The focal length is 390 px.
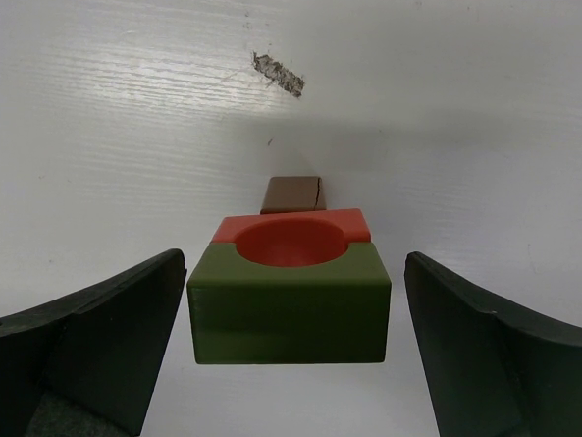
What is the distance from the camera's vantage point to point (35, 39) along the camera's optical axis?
20.2 cm

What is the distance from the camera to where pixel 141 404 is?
0.117m

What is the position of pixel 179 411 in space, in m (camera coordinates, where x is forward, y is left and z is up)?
(0.283, 0.081, -0.140)

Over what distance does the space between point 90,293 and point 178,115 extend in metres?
0.135

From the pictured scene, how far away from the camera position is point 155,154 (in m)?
0.220

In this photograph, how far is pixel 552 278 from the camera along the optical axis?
23.9 centimetres

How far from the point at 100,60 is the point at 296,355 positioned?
0.600 feet

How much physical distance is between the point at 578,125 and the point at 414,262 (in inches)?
6.03

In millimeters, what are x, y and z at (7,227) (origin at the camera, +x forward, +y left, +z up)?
(238, 171, -5)

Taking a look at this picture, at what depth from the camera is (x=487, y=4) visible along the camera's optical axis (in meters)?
0.188

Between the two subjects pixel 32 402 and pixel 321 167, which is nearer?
pixel 32 402

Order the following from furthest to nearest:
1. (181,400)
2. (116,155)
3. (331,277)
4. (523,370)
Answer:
(181,400)
(116,155)
(331,277)
(523,370)

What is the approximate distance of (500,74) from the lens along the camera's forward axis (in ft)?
0.653

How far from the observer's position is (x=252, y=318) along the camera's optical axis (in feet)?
0.376

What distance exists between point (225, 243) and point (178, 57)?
4.60 inches

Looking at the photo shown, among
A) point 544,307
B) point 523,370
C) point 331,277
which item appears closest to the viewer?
point 523,370

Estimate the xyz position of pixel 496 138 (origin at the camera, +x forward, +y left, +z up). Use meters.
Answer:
(0.211, -0.116, 0.045)

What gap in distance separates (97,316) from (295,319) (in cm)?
5.2

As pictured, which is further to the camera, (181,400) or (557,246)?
(181,400)

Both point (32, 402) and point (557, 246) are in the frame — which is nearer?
point (32, 402)

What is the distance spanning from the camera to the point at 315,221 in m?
0.154

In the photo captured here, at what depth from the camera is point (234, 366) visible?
268 mm

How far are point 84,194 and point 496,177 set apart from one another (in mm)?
241
